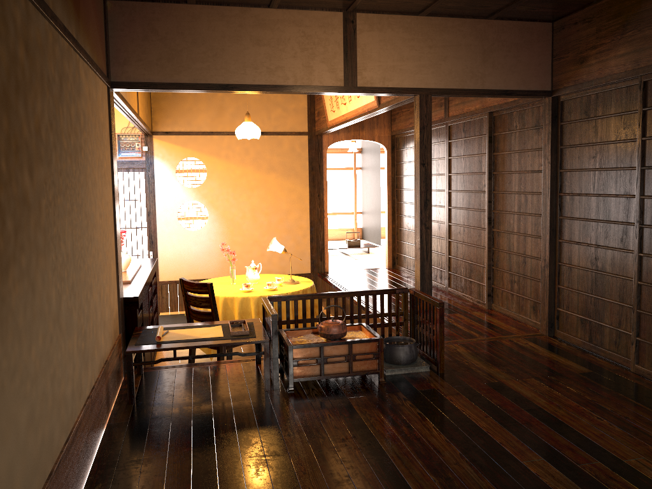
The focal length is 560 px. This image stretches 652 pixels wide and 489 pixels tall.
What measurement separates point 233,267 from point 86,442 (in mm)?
3474

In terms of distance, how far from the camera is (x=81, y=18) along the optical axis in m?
2.97

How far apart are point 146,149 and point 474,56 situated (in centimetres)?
479

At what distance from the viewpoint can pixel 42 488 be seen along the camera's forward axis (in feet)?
6.34

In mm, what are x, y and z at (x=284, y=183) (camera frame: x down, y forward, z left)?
(-647, 8100, 599)

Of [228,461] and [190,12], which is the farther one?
[190,12]

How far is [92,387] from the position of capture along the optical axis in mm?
2876

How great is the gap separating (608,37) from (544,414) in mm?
2634

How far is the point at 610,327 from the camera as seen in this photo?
4.13 metres

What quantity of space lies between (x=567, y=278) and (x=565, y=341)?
1.71ft

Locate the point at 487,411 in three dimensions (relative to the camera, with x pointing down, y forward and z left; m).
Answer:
(1.06, 3.27, -0.93)

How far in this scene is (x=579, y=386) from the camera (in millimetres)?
3626

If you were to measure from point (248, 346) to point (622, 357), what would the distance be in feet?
12.0

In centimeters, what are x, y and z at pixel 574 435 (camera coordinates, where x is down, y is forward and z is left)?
(108, 295, -130)

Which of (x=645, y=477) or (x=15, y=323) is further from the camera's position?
(x=645, y=477)

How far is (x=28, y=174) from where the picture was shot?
1.91 metres

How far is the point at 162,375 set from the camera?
13.0 feet

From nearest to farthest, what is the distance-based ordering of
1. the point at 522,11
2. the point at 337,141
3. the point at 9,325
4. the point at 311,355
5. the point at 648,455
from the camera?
the point at 9,325, the point at 648,455, the point at 311,355, the point at 522,11, the point at 337,141

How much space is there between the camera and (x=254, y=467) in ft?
8.79

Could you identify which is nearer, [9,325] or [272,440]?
[9,325]

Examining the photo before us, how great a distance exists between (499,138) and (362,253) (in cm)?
517

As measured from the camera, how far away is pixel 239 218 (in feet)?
26.2

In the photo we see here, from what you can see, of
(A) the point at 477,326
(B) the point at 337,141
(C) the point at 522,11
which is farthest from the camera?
(B) the point at 337,141
